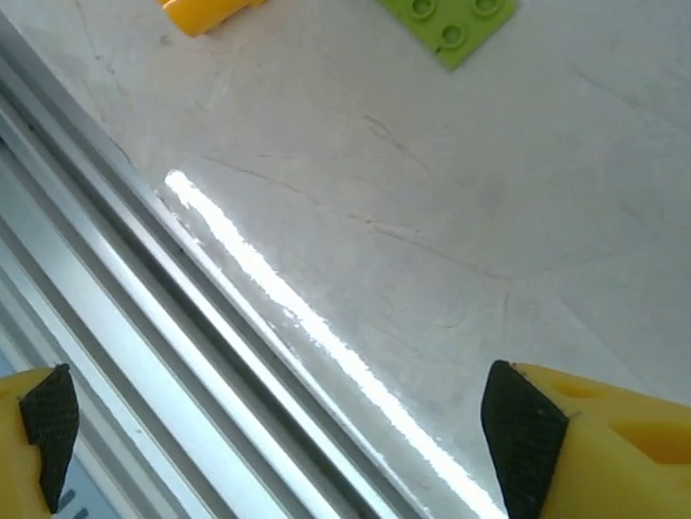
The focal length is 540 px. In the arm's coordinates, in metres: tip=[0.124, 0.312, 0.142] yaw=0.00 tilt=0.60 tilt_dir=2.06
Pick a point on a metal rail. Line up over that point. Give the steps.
Metal rail: at (98, 258)
Where the gripper would land: (377, 297)
Gap right in the picture ~ -0.134 m
Gap up in the picture ~ 0.014 m
Picture right, in the arm's axes = (cos(yaw), sin(yaw)) = (cos(0.00), sin(0.00)) = (1.000, 0.000)
Picture up, in the arm's axes = (-sin(yaw), cos(yaw)) = (0.000, 1.000)
Move = gap right * picture right + gap up * picture up = -0.134 * (1.000, 0.000) + 0.014 * (0.000, 1.000) = (-0.134, 0.014) m
Goal = tip + move = (0.124, 0.312) + (-0.134, 0.014) = (-0.010, 0.326) m
Length of the move = sqrt((-0.134)**2 + 0.014**2) = 0.135 m
Lined up to begin with (within 0.02 m)? 0.135 >= 0.02, so no
